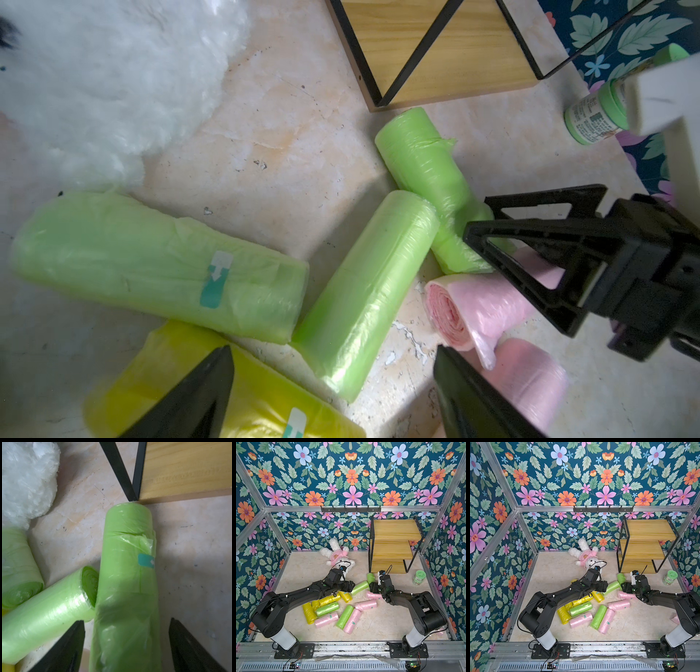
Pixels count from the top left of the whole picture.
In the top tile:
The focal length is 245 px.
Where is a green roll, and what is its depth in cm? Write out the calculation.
Pixel: (424, 167)
Opposite edges: (400, 115), (485, 272)
Size in pixels = √((485 − 400)² + (272 − 115)²) = 179 px
Actual size ≈ 13.7 cm
Distance from the camera = focal length × actual size / size in pixels = 245 × 13.7 / 179 = 18.8 cm
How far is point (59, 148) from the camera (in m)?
0.135
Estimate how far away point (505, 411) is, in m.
0.064
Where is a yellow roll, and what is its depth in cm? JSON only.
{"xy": [265, 402], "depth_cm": 12.7}
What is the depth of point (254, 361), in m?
0.143
